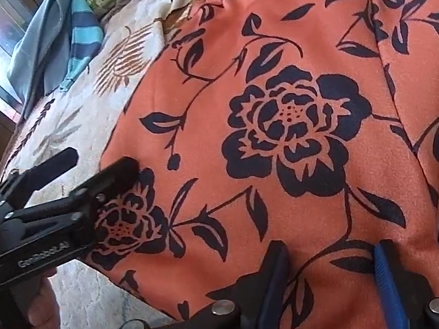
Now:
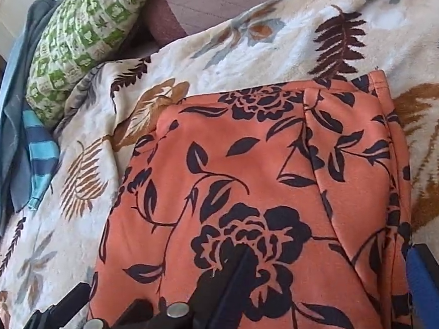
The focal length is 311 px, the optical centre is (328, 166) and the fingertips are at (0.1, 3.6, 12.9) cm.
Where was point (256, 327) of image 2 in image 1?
[296, 203]
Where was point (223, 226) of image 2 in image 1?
[269, 88]
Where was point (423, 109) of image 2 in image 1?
out of view
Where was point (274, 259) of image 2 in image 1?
[327, 131]
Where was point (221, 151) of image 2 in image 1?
[276, 16]
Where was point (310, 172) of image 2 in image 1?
[372, 44]
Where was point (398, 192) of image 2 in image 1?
out of view
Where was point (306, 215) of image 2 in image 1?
[367, 89]
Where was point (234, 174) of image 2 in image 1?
[287, 37]
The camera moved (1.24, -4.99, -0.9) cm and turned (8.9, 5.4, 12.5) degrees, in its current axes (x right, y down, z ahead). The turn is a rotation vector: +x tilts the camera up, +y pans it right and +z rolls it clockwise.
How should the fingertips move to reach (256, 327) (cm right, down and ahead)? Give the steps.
Same point in image 1: (296, 203)
Lens distortion: too large to triangulate
Depth ~ 13.5 cm
Right of the camera ~ -3.5 cm
Down from the camera ~ 7.9 cm
Offset = (right, down, depth) - fingertips = (-3.5, 7.9, 13.5) - (0.1, 3.6, 12.9) = (-3.6, 4.3, 0.6) cm
Would closing now pinch that exact spot? no
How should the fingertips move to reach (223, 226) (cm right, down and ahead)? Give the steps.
Same point in image 1: (269, 88)
Lens distortion: too large to triangulate
Depth ~ 17.3 cm
Right of the camera ~ -6.2 cm
Down from the camera ~ 3.5 cm
Offset = (right, down, depth) - fingertips = (-6.2, 3.5, 17.3) - (0.1, 3.6, 12.9) = (-6.3, -0.1, 4.4) cm
Would closing now pinch that exact spot? no
